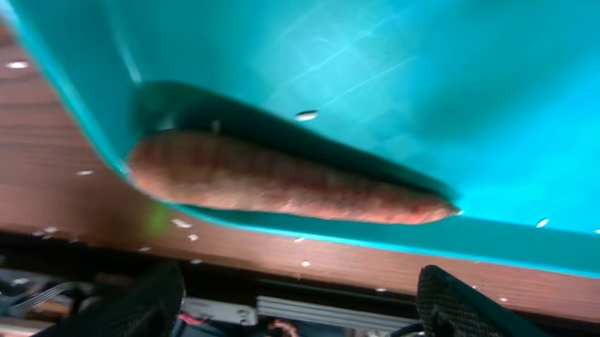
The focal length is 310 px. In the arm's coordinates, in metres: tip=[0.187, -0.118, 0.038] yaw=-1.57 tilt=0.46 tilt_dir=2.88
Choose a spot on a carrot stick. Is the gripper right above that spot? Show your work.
Carrot stick: pixel (280, 183)
Going straight down, the gripper lands at: (308, 206)
Gap right in the picture: about -0.011 m
Gap up in the picture: about 0.009 m
Picture right, in the arm's axes = (cos(yaw), sin(yaw)) = (cos(-1.57), sin(-1.57)) = (0.001, -1.000)
Picture up, in the arm's axes = (-sin(yaw), cos(yaw)) = (1.000, 0.001)
Move = gap right * picture right + gap up * picture up = -0.011 * (0.001, -1.000) + 0.009 * (1.000, 0.001) = (0.009, 0.011) m
Target = tip + move = (0.187, -0.118) + (0.009, 0.011) = (0.196, -0.107) m
Distance to move = sqrt(0.009^2 + 0.011^2) = 0.014 m
Lined up (within 0.02 m)? 0.014 < 0.02, so yes
